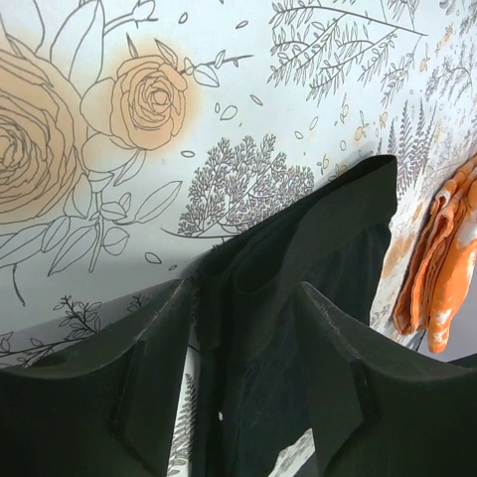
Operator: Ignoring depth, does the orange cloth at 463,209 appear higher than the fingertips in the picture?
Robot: yes
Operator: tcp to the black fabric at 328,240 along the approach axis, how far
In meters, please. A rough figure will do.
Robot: 0.05 m
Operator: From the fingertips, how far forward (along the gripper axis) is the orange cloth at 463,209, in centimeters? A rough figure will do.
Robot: 22 cm
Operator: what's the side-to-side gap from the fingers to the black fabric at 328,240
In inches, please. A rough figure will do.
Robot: right: 2 in
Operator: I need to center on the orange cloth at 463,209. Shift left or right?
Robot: right
